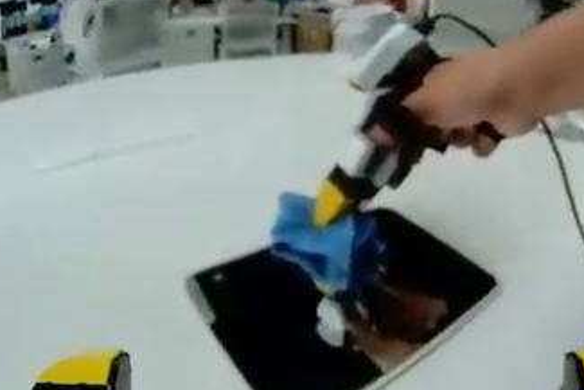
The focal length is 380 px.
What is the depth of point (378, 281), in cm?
31.0
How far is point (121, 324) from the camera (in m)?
0.240
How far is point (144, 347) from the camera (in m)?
0.227
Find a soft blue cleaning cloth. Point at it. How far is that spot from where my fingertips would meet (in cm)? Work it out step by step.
Where the fingertips would meet: at (331, 334), depth ~ 12.4 cm
Soft blue cleaning cloth: at (338, 252), depth ~ 30.8 cm
Forward = object depth - fingertip depth = 30.8 - 12.4 = 18.4 cm
Right of the fingertips ~ 0.2 cm
Down from the fingertips ~ 0.2 cm
Straight-line distance = sqrt(forward**2 + right**2 + down**2) = sqrt(18.4**2 + 0.2**2 + 0.2**2) = 18.4 cm
